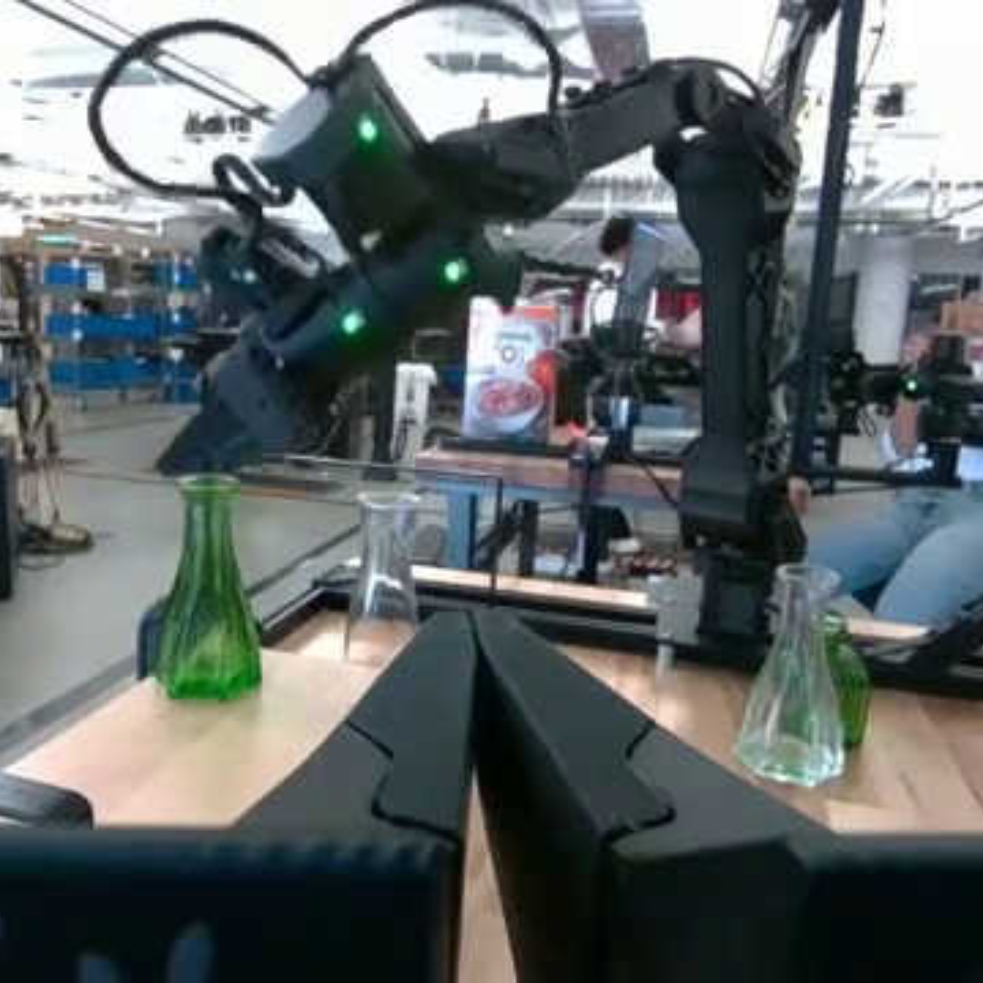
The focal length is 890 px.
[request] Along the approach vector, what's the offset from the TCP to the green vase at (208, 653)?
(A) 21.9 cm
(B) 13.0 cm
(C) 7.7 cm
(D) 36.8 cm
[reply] D
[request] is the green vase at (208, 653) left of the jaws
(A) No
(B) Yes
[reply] B
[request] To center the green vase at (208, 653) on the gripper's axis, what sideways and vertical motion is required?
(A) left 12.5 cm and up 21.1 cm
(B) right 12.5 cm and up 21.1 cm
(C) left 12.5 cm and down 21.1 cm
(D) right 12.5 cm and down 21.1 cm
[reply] C
